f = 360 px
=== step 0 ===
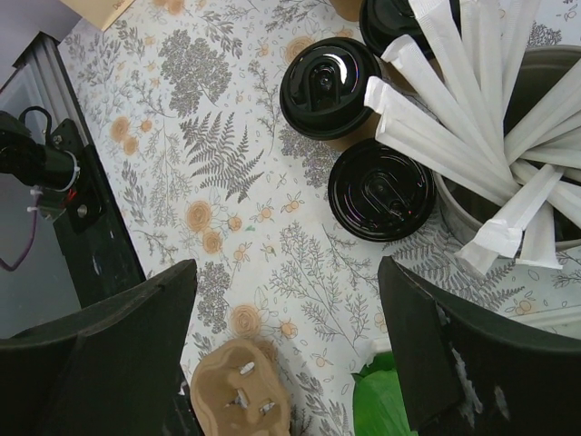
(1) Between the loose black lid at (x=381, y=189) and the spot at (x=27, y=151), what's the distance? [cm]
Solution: 46.3 cm.
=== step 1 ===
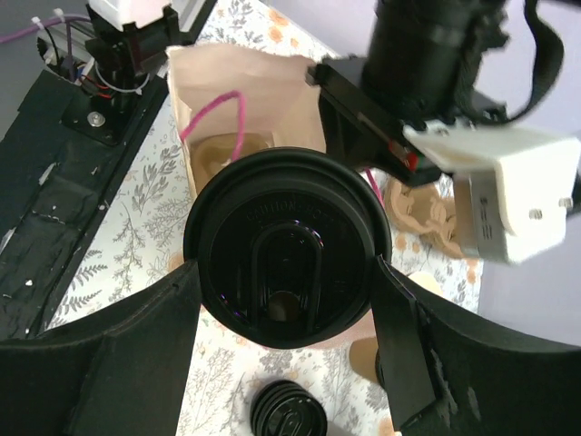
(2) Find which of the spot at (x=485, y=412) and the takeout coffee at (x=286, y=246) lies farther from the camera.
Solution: The takeout coffee at (x=286, y=246).
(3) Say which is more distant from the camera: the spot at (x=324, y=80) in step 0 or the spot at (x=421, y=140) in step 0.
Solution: The spot at (x=324, y=80) in step 0.
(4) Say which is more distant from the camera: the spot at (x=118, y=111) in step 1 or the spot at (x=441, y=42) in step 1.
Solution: The spot at (x=118, y=111) in step 1.
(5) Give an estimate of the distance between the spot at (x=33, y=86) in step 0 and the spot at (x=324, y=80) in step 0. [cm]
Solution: 65.2 cm.
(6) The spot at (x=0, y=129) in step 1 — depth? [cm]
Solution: 41.0 cm.
